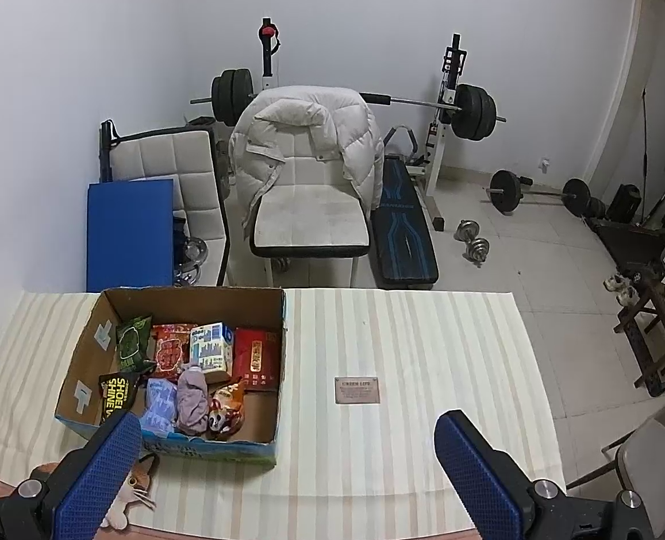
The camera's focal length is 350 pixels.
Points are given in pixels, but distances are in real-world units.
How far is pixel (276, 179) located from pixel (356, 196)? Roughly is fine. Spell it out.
thirty-three centimetres

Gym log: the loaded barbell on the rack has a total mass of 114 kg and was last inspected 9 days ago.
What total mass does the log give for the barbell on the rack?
114 kg

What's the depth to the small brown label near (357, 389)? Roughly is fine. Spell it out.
fifty-five centimetres

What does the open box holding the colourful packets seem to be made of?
It seems to be made of cardboard.

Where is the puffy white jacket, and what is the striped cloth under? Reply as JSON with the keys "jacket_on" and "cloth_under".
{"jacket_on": "chair", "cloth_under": "open box"}

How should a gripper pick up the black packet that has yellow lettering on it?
Grip gently, without crushing it.

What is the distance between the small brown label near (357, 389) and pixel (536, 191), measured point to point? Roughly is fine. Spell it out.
two hundred fifty-four centimetres

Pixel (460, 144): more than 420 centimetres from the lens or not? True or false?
false

